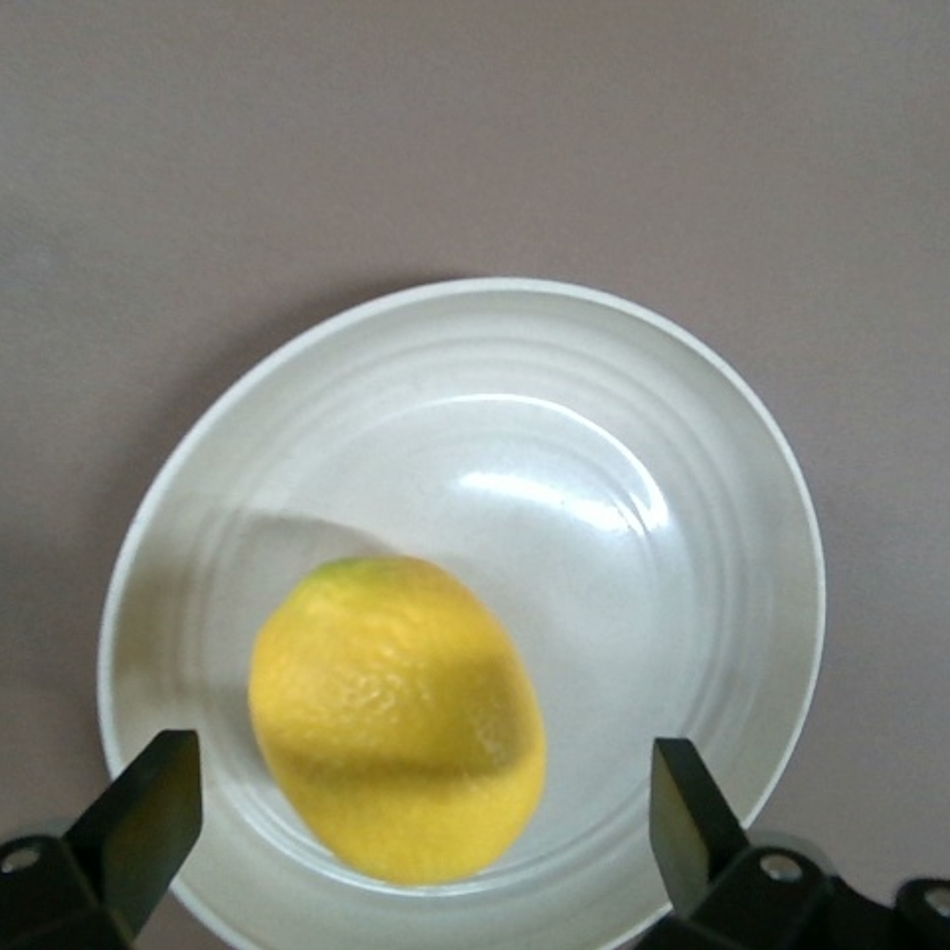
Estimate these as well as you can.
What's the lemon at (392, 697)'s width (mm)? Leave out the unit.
60
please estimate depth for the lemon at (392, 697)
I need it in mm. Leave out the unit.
158
